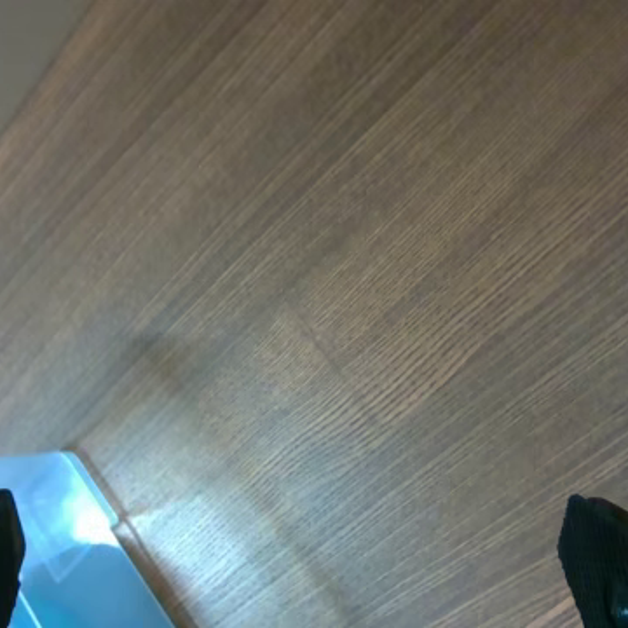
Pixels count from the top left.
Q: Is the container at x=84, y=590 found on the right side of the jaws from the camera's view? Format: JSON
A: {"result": false}
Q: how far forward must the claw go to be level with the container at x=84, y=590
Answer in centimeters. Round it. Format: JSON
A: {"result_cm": 17}
